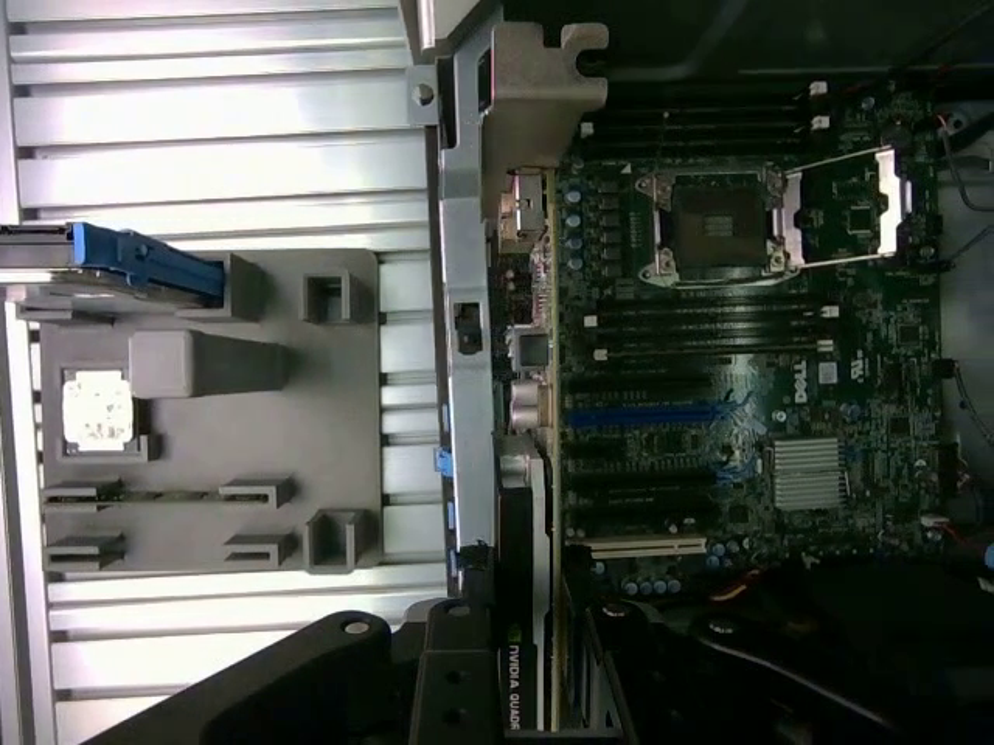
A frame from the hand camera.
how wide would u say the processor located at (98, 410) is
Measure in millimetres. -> About 45 millimeters across.
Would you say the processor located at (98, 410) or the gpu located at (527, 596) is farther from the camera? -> The farther one is the processor.
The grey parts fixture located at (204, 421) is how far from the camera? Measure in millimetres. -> Approximately 397 millimeters.
